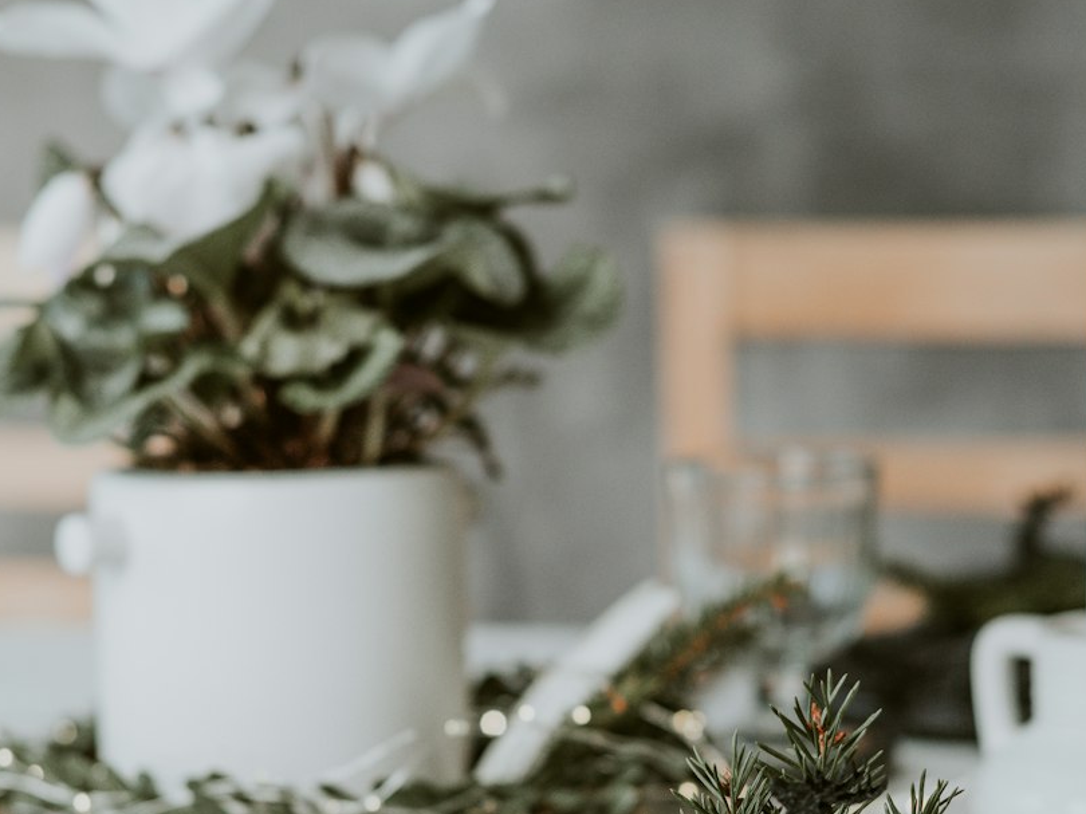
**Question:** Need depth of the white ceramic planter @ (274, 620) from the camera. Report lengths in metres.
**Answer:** 0.846 m

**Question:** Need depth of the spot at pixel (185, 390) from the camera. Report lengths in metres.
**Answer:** 0.864 m

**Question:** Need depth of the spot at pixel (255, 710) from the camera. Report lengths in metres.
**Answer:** 0.850 m

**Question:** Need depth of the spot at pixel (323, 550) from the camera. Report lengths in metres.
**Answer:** 0.846 m

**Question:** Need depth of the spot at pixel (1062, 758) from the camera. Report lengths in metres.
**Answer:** 0.832 m

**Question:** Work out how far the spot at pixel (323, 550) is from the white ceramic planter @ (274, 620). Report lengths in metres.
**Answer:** 0.024 m

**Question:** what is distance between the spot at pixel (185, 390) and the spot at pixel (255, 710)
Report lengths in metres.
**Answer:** 0.095 m

